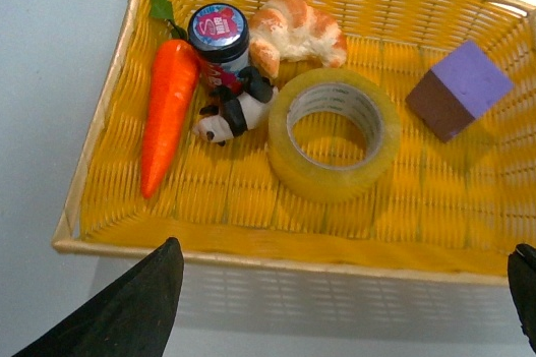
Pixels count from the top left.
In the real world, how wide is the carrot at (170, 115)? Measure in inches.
1.2
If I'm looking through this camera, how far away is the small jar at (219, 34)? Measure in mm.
307
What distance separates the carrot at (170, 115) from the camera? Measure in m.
0.336
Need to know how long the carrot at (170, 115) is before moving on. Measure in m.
0.124
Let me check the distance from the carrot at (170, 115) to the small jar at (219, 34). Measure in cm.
8.0
